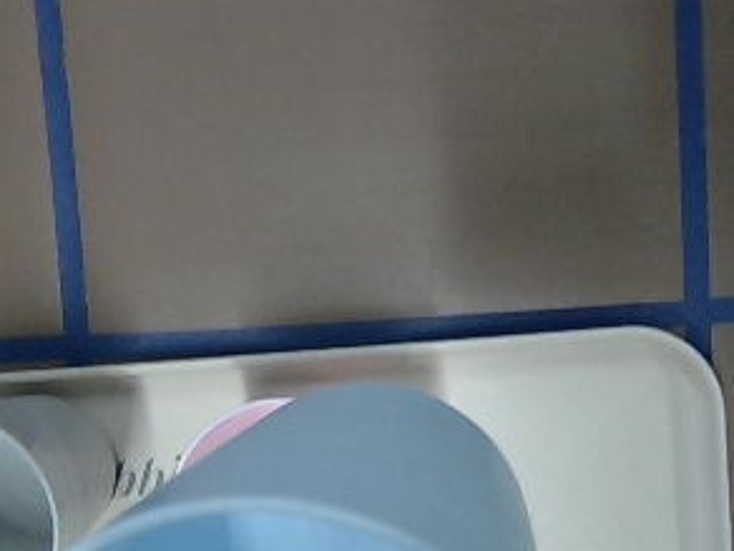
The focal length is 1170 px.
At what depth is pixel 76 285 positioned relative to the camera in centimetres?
46.5

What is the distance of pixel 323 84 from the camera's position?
0.445 metres

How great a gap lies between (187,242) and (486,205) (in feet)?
0.380

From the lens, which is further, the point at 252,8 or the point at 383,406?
the point at 252,8

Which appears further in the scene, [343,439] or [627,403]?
[627,403]

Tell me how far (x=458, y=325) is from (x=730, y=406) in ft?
0.358

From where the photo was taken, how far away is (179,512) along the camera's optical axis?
0.144m

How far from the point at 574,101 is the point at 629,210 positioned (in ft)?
0.150

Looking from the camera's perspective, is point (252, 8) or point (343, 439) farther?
point (252, 8)

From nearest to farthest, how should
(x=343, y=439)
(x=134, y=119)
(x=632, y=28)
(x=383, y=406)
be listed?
(x=343, y=439)
(x=383, y=406)
(x=632, y=28)
(x=134, y=119)

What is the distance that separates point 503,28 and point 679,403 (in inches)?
6.15

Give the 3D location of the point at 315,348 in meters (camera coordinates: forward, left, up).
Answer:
(0.455, 0.020, -0.028)

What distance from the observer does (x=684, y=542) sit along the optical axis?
0.440 meters

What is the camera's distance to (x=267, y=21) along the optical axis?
44.6cm

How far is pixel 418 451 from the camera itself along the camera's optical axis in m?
0.178

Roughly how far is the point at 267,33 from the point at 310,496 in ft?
1.076

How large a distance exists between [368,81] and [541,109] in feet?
0.217

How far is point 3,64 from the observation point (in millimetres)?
461

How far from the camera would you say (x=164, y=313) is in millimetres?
462

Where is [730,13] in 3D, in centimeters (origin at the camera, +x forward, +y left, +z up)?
(42.3, -13.4, 9.7)

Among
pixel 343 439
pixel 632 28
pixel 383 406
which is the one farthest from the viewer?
pixel 632 28

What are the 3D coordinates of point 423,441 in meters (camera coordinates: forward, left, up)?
(0.186, -0.009, -0.027)

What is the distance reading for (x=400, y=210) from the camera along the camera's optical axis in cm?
44.6
